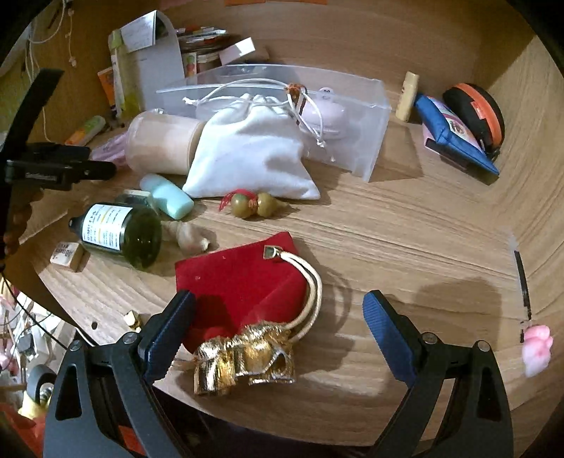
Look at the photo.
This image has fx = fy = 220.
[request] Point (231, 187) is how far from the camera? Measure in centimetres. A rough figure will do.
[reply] 15 centimetres.
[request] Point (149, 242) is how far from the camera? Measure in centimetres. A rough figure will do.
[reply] 12 centimetres.
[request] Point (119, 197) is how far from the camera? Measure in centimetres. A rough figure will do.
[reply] 14 centimetres.
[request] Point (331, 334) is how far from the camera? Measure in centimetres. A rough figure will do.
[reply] 11 centimetres.
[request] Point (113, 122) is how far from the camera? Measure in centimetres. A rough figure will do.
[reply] 31 centimetres.
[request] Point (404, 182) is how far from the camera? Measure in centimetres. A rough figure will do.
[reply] 20 centimetres.
